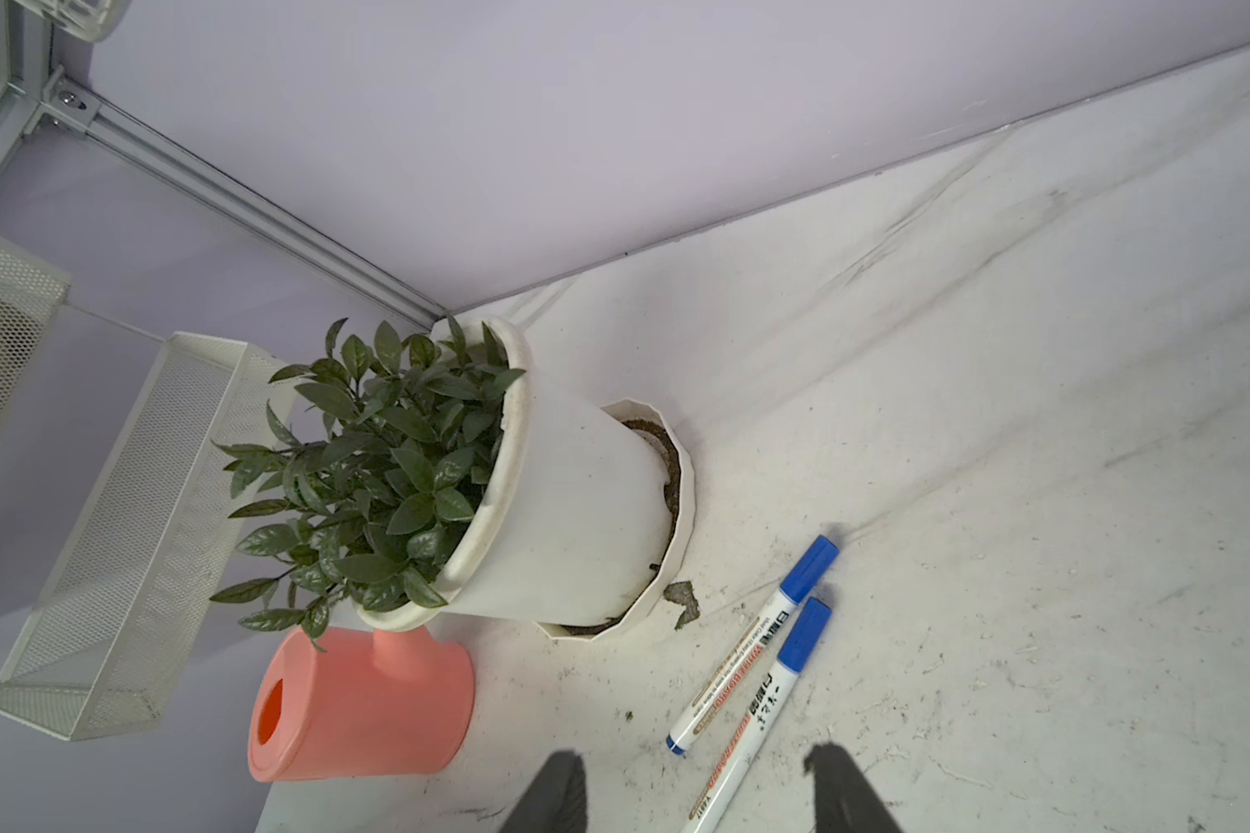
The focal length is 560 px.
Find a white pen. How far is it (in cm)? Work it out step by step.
Location: (817, 558)
Endpoints: (670, 749), (830, 542)
Span in pixels = sqrt((830 - 670)^2 + (749 - 542)^2) = 262 px
True span: about 13.5 cm
Distance from the camera = focal length * true span / span in pixels = 560 * 13.5 / 262 = 28.9 cm
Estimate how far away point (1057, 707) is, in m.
0.22
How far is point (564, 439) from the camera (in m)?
0.29
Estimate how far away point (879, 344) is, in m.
0.32
